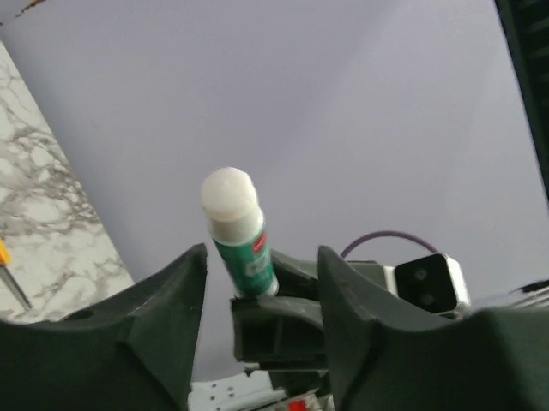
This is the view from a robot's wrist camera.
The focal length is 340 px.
Question: How far across, left or right, is the glue stick at x=229, y=201 from the jaws?
Answer: Left: 0.3 in

